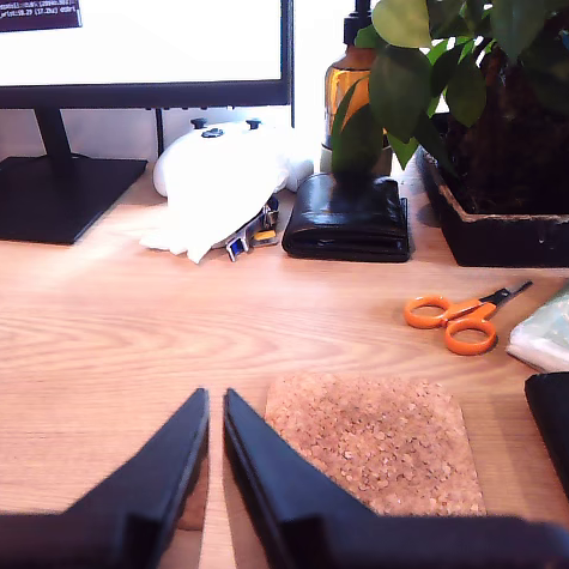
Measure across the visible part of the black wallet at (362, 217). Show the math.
Actual size ≈ 8.8 cm
Opposite edges: (292, 216), (407, 219)
Size in the image = √((407 − 292)² + (219 − 216)²) = 115 px
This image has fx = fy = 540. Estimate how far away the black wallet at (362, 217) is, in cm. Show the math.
Distance = focal length × actual size ÷ size in the image = 540 × 8.8 ÷ 115 = 41.3 cm
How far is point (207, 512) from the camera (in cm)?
25.4
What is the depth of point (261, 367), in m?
0.332
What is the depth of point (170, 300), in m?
0.400
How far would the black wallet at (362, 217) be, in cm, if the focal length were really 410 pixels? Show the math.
Distance = focal length × actual size ÷ size in the image = 410 × 8.8 ÷ 115 = 31.4 cm
